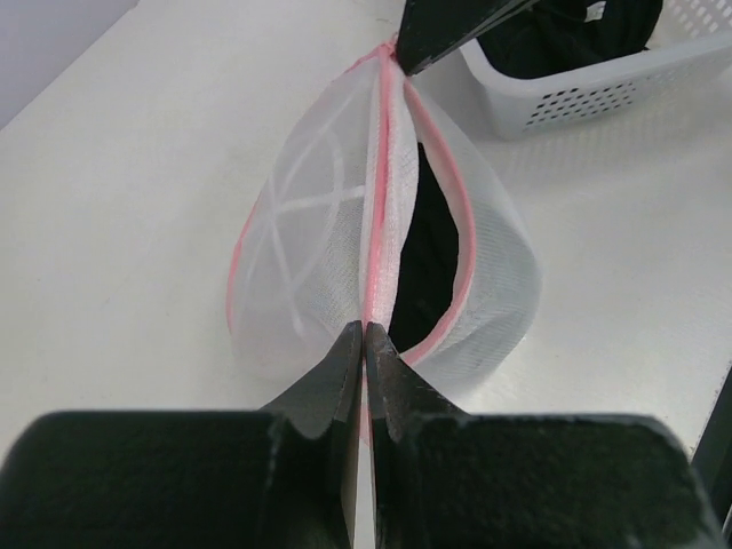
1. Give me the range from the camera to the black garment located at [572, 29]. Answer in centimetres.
36.8 cm
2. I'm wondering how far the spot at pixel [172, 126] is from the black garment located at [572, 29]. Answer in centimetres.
38.4 cm
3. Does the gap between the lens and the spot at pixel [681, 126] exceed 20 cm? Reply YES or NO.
YES
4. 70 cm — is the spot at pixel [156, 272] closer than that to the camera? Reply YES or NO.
YES
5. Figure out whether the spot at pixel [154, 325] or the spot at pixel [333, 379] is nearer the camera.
the spot at pixel [333, 379]
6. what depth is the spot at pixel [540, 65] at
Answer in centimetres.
36.2 cm
